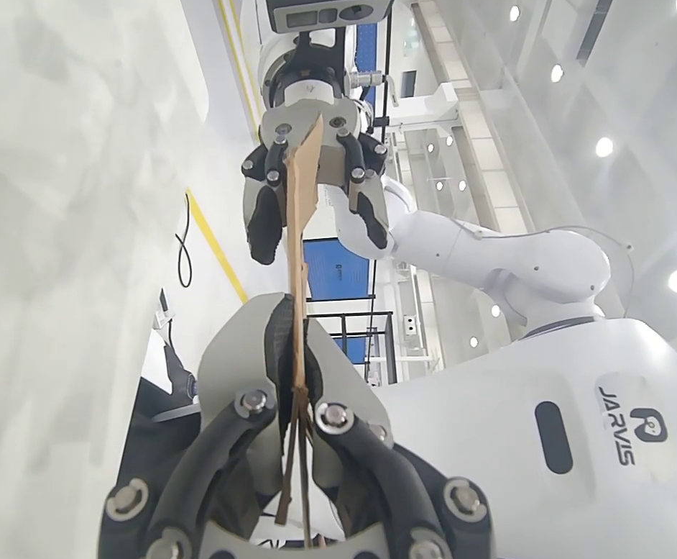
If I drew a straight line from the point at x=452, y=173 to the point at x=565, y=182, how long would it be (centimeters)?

180.5

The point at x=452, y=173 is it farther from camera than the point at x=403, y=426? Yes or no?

yes

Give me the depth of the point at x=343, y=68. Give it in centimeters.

28.9

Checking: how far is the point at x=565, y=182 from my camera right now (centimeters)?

471.1

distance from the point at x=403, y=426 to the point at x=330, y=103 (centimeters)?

36.6

